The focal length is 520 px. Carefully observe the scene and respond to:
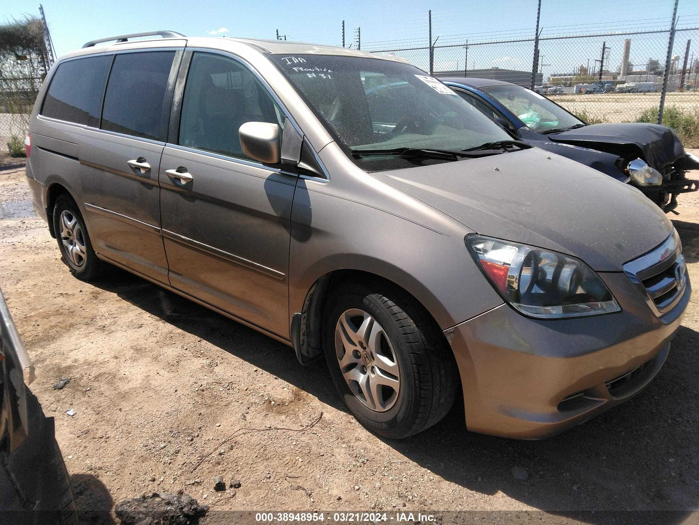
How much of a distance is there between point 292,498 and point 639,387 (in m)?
1.62

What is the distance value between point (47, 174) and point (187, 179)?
6.57 feet

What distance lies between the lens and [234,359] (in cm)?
337

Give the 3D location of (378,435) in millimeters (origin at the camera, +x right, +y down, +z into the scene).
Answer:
(144, 855, 2594)

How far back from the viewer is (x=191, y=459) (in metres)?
2.48

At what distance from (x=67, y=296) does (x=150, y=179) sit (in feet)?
5.71

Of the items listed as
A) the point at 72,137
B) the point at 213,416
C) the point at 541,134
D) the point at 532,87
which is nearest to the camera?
the point at 213,416

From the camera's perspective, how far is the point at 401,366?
2297mm

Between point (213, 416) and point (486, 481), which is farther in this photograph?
point (213, 416)

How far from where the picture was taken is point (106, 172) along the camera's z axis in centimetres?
368

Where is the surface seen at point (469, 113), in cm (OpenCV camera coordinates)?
(80, -99, 348)

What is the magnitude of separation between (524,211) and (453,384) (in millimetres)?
824

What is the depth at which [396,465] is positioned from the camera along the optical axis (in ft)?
8.00

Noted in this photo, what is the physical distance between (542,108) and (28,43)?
39.8ft

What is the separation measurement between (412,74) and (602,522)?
279 centimetres

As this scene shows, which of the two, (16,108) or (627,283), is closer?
(627,283)

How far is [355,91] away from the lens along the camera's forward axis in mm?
2990

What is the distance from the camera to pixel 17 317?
13.2ft

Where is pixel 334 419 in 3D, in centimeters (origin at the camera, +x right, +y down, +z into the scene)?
(-8, 83, 277)

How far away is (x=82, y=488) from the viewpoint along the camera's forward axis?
2.30 metres

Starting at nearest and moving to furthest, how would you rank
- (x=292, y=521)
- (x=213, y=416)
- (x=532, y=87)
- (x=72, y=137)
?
(x=292, y=521), (x=213, y=416), (x=72, y=137), (x=532, y=87)

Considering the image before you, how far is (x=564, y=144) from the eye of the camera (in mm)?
5312

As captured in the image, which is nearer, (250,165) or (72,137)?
(250,165)
